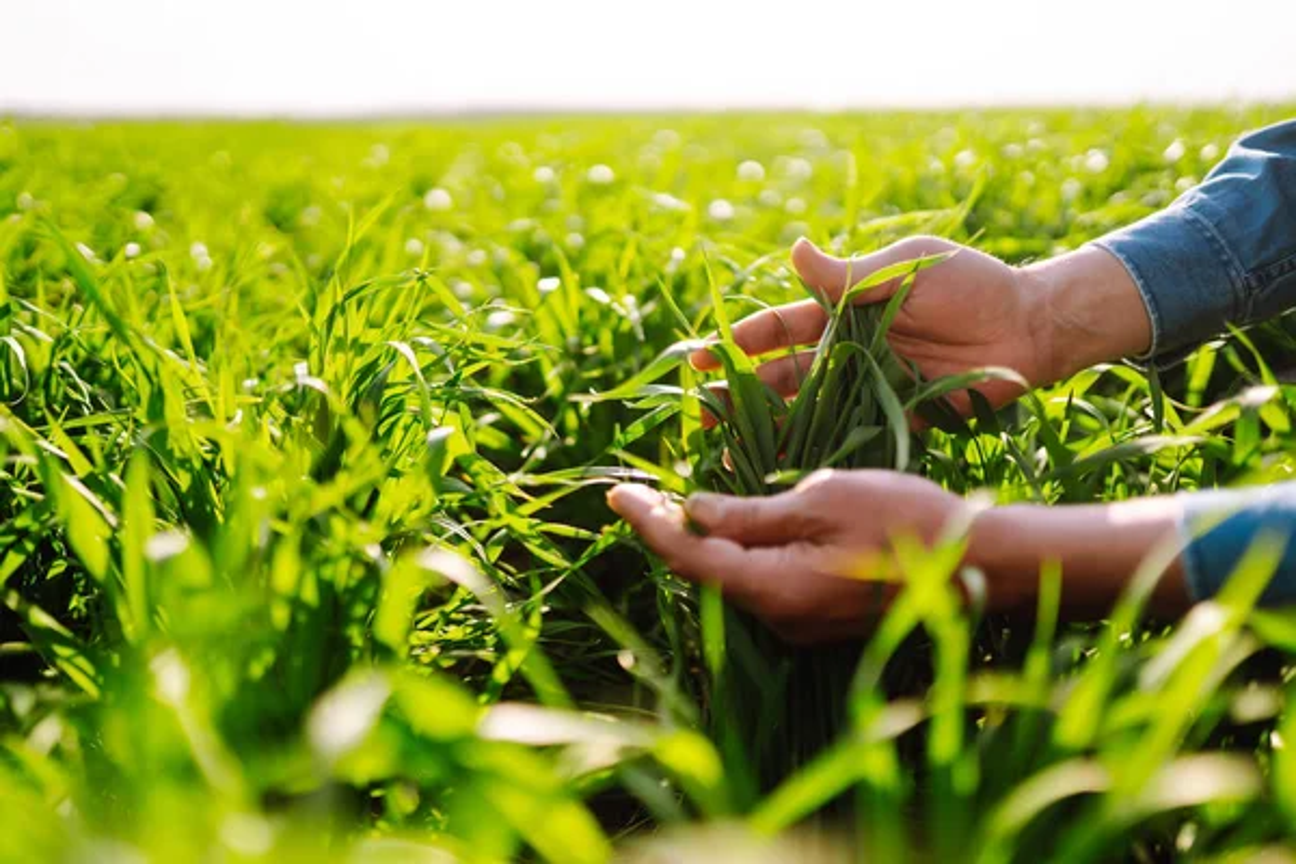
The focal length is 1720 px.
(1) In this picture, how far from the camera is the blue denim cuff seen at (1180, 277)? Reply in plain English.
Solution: 96.0 cm.
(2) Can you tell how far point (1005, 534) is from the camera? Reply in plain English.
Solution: 72.2 cm, roughly.
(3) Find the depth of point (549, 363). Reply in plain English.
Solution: I'd estimate 106.9 cm.
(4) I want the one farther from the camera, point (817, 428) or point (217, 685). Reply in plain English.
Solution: Point (817, 428).
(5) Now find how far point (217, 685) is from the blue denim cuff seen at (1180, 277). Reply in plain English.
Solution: Straight line: 58.5 cm.
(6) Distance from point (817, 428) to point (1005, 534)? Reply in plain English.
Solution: They're about 15.3 cm apart.
